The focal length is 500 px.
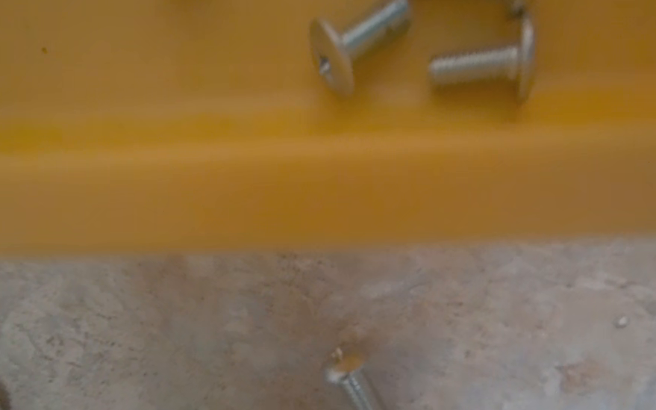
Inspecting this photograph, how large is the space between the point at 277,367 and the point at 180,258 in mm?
27

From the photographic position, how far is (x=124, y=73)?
0.296ft

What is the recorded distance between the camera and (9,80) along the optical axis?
0.091m

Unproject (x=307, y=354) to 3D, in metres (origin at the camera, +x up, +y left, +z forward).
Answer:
(-0.028, 0.004, 0.094)

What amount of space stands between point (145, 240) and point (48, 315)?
25 mm

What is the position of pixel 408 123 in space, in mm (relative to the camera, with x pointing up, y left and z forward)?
(12, -13, 89)

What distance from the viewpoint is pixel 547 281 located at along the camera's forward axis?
93 millimetres

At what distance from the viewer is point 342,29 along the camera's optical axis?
87mm

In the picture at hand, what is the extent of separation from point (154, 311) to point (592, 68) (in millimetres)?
86

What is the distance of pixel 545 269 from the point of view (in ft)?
0.304

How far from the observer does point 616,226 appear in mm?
92

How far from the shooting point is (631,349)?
0.093 m

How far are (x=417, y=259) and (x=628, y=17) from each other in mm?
47

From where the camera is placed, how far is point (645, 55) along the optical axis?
3.43 inches

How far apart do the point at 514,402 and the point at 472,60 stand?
59 mm

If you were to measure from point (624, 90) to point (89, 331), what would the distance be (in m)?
0.103

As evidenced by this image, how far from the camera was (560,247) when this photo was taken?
0.303 feet

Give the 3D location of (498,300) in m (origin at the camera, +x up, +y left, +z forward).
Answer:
(-0.017, -0.032, 0.093)
